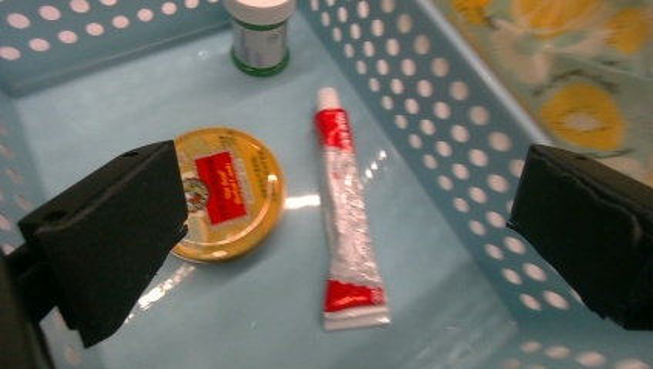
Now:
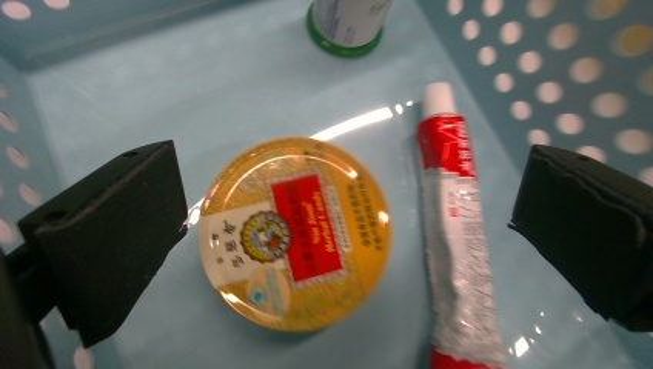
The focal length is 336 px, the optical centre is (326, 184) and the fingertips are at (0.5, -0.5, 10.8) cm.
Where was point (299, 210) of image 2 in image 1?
[215, 176]
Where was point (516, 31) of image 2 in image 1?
[371, 47]
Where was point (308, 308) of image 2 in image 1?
[221, 243]
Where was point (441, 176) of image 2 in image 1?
[326, 151]
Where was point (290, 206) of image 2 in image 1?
[208, 174]
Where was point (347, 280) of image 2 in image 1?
[250, 222]
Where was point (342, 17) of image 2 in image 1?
[250, 46]
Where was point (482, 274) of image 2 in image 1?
[359, 218]
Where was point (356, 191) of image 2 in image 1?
[258, 161]
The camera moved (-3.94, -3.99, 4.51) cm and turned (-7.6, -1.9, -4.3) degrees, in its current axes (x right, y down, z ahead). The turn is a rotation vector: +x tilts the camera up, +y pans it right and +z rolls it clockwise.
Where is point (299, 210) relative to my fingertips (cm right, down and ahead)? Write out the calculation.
Match in image 1: (215, 176)
Lens distortion: small
Corrected for the turn = (215, 176) rotated by (7.6, 1.9, 4.3) degrees = (228, 123)
Parallax in y = 123 - 210 = -87 px
Pixels from centre = 123 - 184 = -61 px
Depth = (focal length × move down - pixels from centre × move ahead) / parallax = (336 × (-3.99) - (-61) × 4.51) / (-87) = (-1340.64 - (-275.11)) / (-87) = -1065.53 / (-87) = 12.2 cm
Right of the camera = (x - centre x) × depth / focal length = (299 - 326) × 12.2 / 336 = -1.0 cm
Down from the camera = (y - centre y) × depth / focal length = (210 - 184) × 12.2 / 336 = 0.9 cm
Offset = (right, down, depth) - fingertips = (-1.0, 0.9, 12.2) - (0.5, -0.5, 10.8) = (-1.5, 1.4, 1.4) cm
Between the fingers? maybe
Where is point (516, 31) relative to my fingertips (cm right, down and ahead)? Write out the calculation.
Match in image 1: (371, 47)
Lens distortion: small
Corrected for the turn = (371, 47) rotated by (7.6, 1.9, 4.3) degrees = (398, -5)
Parallax in x = 398 - 516 = -118 px
Pixels from centre = 398 - 326 = 72 px
Depth = (focal length × move right - pixels from centre × move ahead) / parallax = (336 × (-3.94) - 72 × 4.51) / (-118) = (-1323.84 - 324.72) / (-118) = -1648.56 / (-118) = 14.0 cm
Right of the camera ≈ 8.1 cm
Down from the camera ≈ -6.4 cm
Offset = (right, down, depth) - fingertips = (8.1, -6.4, 14.0) - (0.5, -0.5, 10.8) = (7.6, -5.9, 3.2) cm
Between the fingers? no
